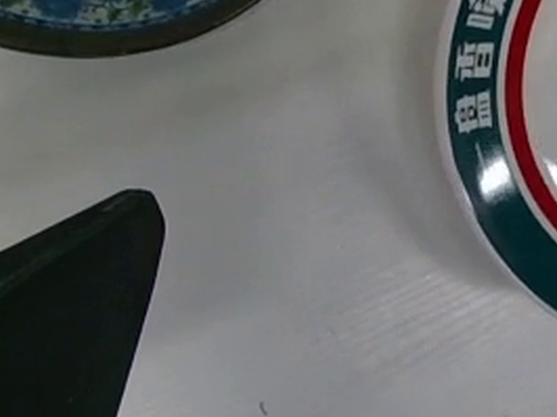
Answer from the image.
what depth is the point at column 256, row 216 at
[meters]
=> Its depth is about 0.257 m.
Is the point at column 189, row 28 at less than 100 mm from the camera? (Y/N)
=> N.
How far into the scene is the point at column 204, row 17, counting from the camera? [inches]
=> It's 9.1 in away.
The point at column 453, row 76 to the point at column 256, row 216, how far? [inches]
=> Close to 3.2 in.
